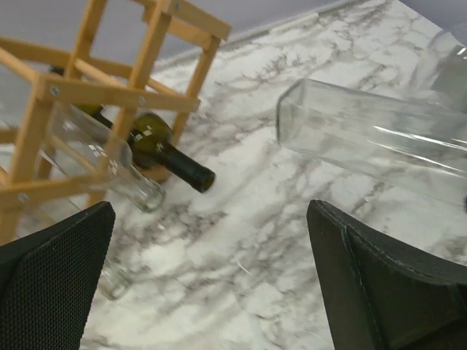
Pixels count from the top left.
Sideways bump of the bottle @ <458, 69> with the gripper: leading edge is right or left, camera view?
right
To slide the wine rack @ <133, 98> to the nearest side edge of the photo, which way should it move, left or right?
left
